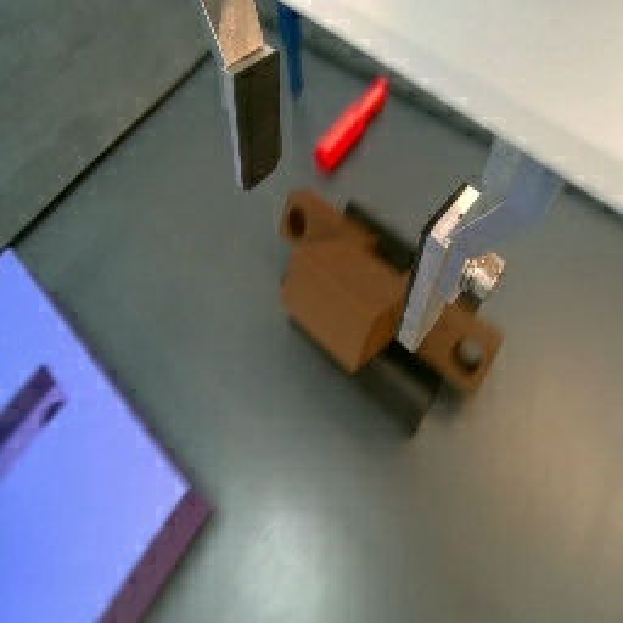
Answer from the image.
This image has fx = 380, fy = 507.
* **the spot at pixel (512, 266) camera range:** 12.6 inches.
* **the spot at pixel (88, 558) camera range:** 8.4 inches.
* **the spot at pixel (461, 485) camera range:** 10.2 inches.
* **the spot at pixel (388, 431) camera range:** 10.9 inches.
